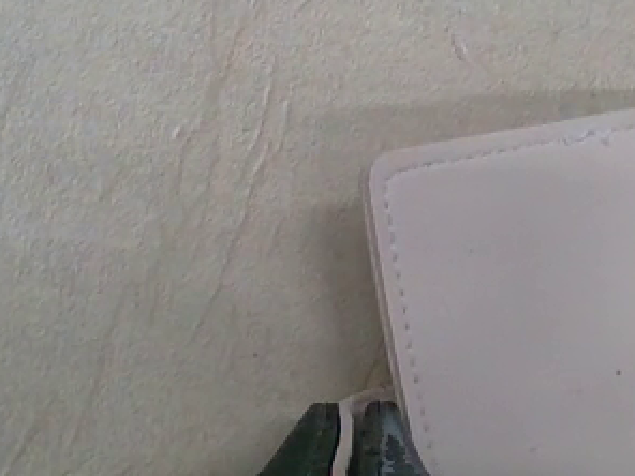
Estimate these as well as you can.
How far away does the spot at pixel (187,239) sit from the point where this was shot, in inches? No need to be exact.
Estimated at 6 in.
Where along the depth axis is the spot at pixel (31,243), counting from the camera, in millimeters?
It's about 149 mm away.
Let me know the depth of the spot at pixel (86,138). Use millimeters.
Its depth is about 150 mm.
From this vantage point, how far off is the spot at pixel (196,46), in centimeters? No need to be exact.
About 15 cm from the camera.
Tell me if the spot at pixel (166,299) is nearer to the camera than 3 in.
no
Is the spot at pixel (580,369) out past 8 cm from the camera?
yes
